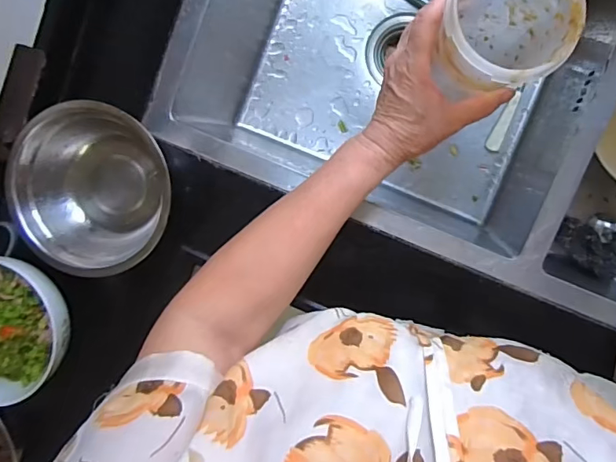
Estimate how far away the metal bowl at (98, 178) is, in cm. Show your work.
Opposite edges: (87, 100), (87, 277)
Real span ≈ 18.2 cm
Span in pixels = 277 − 100 = 177 px
Focal length ≈ 480 px
Depth = focal length × real span ÷ span in pixels = 480 × 18.2 ÷ 177 = 49.4 cm
